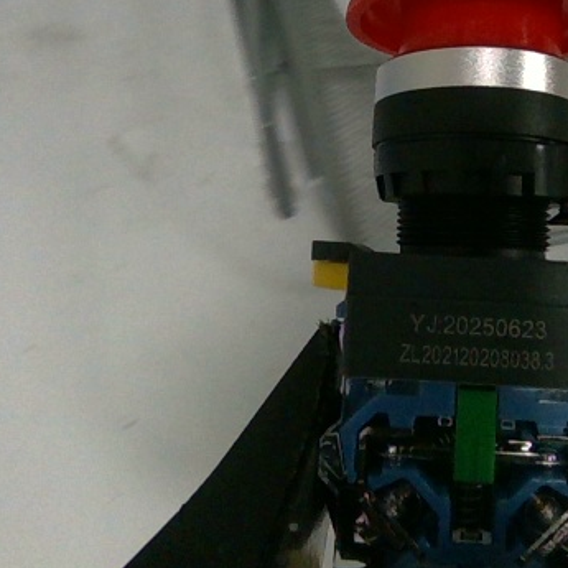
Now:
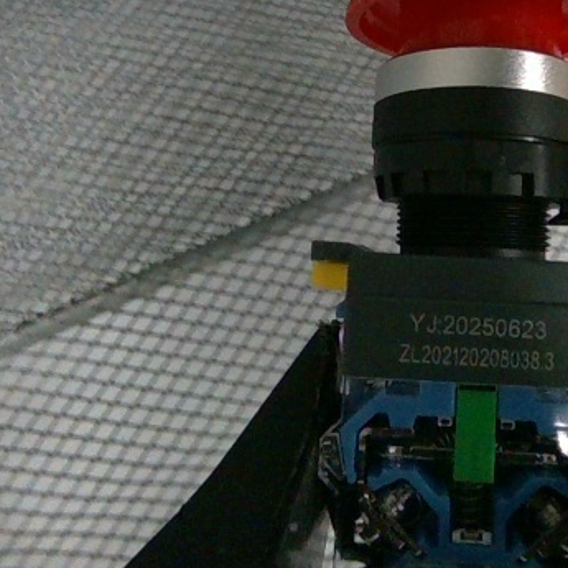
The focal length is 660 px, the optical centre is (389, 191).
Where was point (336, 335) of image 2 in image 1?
on the gripper
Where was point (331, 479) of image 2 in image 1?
on the gripper
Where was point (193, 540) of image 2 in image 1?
on the gripper
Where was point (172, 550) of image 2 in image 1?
on the gripper
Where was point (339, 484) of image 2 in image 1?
on the gripper
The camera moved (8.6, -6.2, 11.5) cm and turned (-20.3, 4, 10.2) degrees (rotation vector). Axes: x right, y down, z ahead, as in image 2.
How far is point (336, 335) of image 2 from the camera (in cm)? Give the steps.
In image 1: it moves with the camera, so can't triangulate
Depth ≈ 9.4 cm
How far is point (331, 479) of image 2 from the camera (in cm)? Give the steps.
In image 1: it moves with the camera, so can't triangulate
Depth ≈ 7.7 cm
